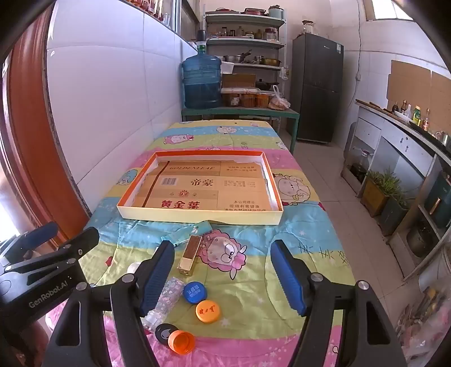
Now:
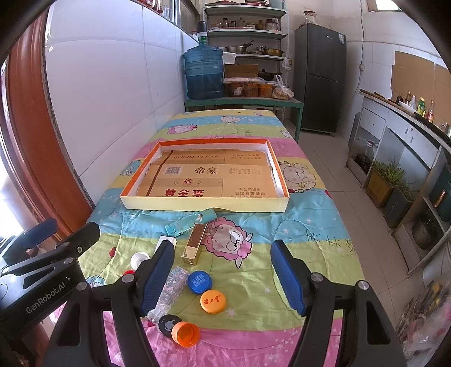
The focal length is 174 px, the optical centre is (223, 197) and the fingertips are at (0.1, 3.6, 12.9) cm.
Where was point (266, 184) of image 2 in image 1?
[260, 197]
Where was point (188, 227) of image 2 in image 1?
[183, 239]
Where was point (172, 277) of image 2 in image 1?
[168, 288]
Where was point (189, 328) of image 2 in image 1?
[185, 337]
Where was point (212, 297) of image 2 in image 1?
[207, 308]
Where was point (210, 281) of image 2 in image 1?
[205, 291]
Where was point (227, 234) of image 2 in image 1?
[221, 246]
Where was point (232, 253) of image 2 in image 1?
[227, 265]
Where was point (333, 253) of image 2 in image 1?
[326, 265]
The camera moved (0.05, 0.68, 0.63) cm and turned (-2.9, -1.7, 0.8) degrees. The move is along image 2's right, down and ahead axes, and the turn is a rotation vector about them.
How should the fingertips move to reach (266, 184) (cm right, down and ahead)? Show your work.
In image 1: (260, 197)
Lens distortion: small
With the camera's turn undone = (260, 197) rotated by (2.9, 1.7, -0.8) degrees = (265, 188)
Parallax in y = 188 - 184 = 4 px, too small to triangulate
Depth by eye ≈ 34.2 cm
Right of the camera ≈ 8.7 cm
Down from the camera ≈ -2.5 cm
Offset = (right, down, depth) - fingertips = (8.7, -2.5, 34.2) - (0.1, 3.6, 12.9) = (8.6, -6.1, 21.3) cm
Between the fingers? no
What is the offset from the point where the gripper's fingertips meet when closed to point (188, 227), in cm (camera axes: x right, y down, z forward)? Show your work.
In image 1: (183, 239)
Lens distortion: small
With the camera's turn undone = (183, 239) rotated by (2.9, 1.7, -0.8) degrees = (189, 230)
Parallax in y = 230 - 227 = 3 px, too small to triangulate
Depth by eye ≈ 26.2 cm
Right of the camera ≈ -5.4 cm
Down from the camera ≈ 4.8 cm
Offset = (right, down, depth) - fingertips = (-5.4, 4.8, 26.2) - (0.1, 3.6, 12.9) = (-5.5, 1.2, 13.3) cm
Between the fingers? no
